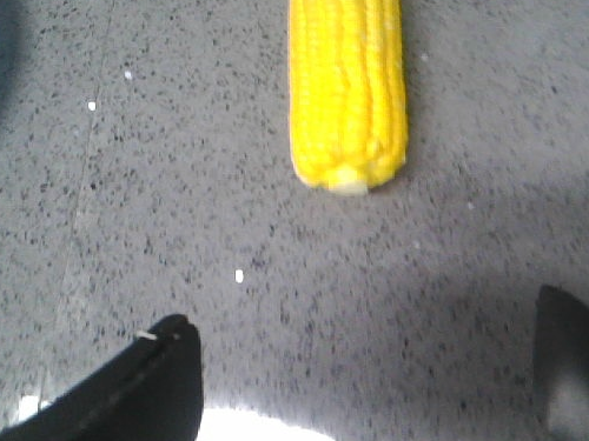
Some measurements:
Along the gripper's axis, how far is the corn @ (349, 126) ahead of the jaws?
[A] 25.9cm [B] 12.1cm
[B]
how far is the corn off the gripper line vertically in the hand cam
up: 1.7cm
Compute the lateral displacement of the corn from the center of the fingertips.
left: 0.8cm
